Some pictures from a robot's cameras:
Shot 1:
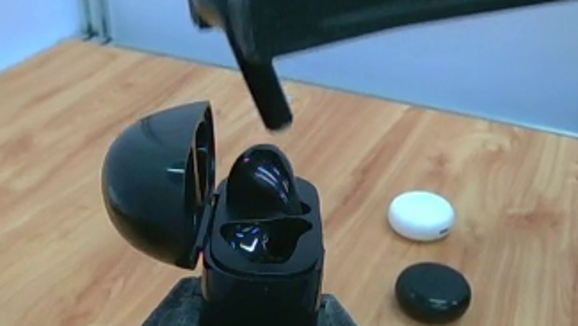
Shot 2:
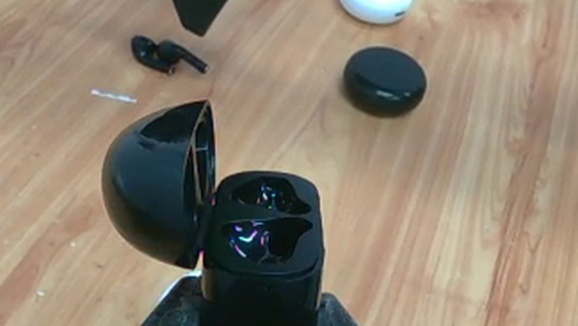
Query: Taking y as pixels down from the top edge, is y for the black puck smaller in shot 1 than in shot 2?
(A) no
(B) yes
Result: (A) no
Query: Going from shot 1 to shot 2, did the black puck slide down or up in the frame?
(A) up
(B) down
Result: (A) up
